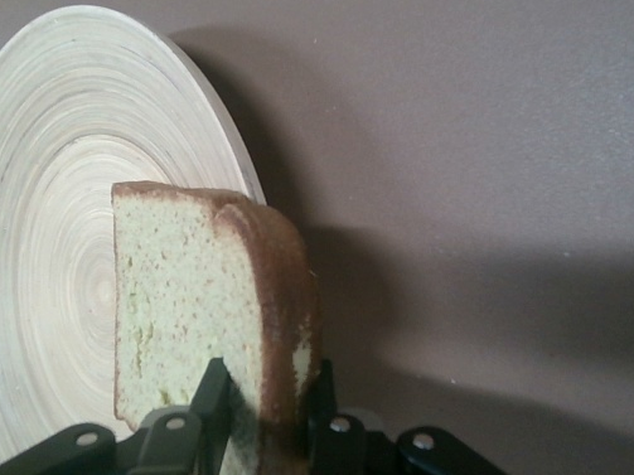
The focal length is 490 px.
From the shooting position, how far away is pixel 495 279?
0.530 feet

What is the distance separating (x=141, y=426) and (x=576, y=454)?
0.127m

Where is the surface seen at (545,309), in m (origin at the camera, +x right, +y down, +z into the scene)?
(0.071, 0.022, 0.154)

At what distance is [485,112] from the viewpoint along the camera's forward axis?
0.161m

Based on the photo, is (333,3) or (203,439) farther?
(333,3)

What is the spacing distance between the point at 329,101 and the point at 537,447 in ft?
0.467

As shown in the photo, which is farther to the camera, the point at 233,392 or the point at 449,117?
the point at 449,117

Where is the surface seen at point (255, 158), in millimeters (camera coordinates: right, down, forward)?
(-28, -36, 219)

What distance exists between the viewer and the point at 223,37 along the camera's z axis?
0.227 metres

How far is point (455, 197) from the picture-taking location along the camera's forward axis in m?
0.168

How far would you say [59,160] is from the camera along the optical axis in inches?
10.99

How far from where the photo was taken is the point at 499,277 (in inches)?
6.34

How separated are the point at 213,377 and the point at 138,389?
2.61 inches

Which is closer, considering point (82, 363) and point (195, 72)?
point (195, 72)

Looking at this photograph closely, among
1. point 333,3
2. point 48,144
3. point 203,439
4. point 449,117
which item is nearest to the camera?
point 203,439

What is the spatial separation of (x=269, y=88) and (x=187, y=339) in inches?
4.49

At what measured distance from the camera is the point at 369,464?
0.112 m

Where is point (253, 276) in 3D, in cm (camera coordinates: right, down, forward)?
(-1.7, 1.0, 12.9)

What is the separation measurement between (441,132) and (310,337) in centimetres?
8.6

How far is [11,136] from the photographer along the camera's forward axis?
0.949ft

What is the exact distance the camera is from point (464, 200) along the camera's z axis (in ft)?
0.545

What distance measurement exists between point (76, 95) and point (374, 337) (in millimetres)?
198

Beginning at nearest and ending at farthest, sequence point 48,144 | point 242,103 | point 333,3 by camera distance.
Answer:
point 333,3 → point 242,103 → point 48,144
